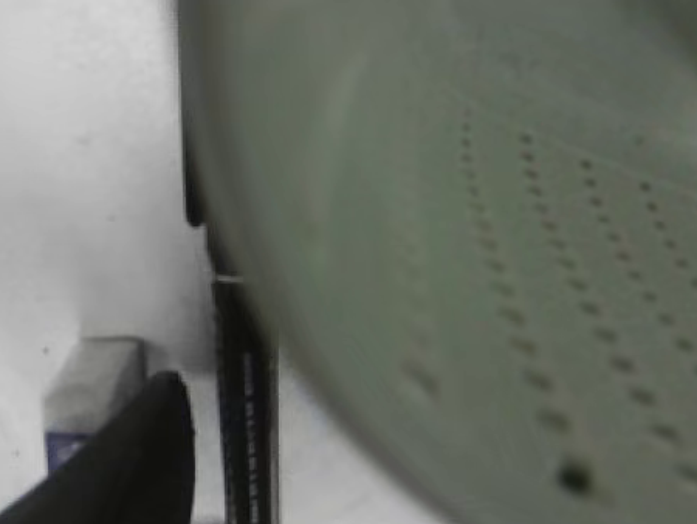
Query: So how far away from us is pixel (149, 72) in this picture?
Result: roughly 12.0 centimetres
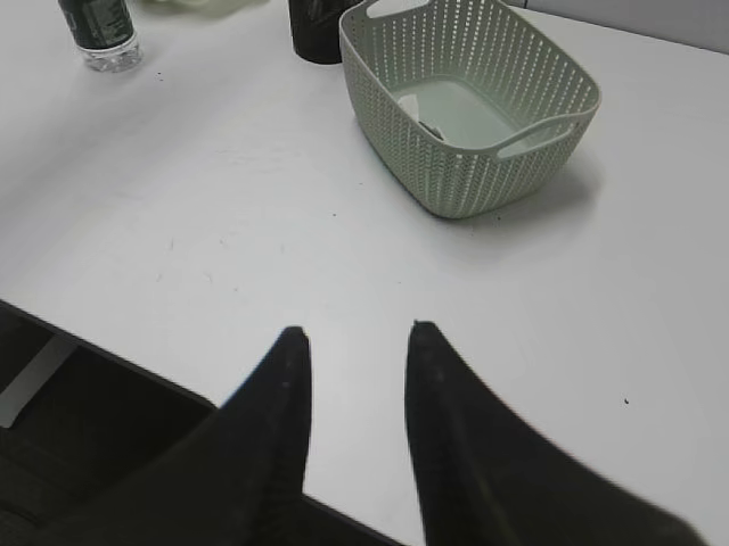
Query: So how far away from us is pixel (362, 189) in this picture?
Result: roughly 47.4 centimetres
